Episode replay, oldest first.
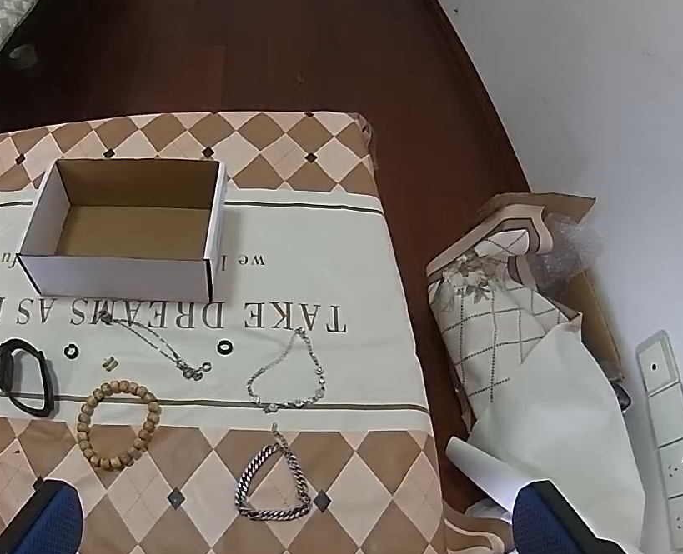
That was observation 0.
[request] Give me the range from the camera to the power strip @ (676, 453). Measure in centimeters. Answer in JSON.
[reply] {"result_cm": 67.2}
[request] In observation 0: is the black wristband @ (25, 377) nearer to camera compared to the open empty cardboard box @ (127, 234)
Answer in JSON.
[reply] {"result": true}
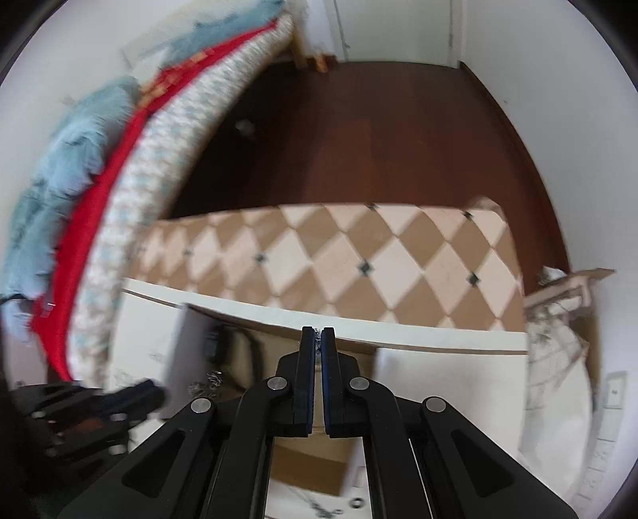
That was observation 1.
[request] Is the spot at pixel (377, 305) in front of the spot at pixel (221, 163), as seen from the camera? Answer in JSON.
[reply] {"result": true}
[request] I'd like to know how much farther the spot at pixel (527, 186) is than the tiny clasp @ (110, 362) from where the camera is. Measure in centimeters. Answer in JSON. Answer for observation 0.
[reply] {"result_cm": 79.2}
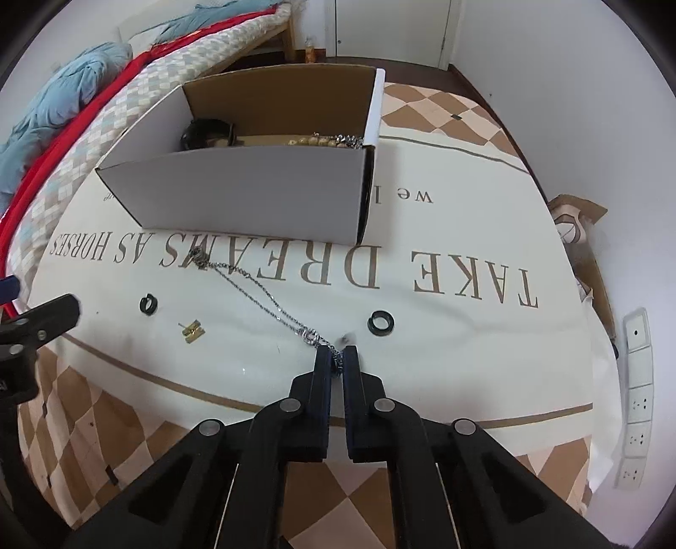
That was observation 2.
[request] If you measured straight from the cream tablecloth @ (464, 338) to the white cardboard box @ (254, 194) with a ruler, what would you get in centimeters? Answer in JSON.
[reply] {"result_cm": 13.8}
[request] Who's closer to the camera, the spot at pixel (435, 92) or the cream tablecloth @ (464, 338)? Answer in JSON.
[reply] {"result": "cream tablecloth @ (464, 338)"}
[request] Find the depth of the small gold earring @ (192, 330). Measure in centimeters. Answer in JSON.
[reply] {"result_cm": 13.4}
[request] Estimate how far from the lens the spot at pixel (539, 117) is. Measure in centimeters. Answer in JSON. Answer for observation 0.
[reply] {"result_cm": 114.0}
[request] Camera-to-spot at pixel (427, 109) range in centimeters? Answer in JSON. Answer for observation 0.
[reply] {"result_cm": 143.5}
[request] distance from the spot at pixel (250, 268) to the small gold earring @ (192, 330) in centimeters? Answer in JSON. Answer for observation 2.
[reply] {"result_cm": 5.1}
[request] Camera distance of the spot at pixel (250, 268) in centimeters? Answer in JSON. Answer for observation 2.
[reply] {"result_cm": 15.1}
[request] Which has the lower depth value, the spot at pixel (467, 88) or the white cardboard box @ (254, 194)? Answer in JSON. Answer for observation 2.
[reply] {"result": "white cardboard box @ (254, 194)"}
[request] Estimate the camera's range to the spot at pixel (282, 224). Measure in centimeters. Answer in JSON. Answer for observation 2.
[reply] {"result_cm": 14.6}
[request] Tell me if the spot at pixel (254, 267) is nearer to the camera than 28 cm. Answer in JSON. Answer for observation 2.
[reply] {"result": true}
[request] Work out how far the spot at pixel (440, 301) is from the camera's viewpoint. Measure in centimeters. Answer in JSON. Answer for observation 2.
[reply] {"result_cm": 14.1}
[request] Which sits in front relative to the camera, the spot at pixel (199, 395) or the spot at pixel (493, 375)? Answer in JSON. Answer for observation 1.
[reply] {"result": "spot at pixel (493, 375)"}
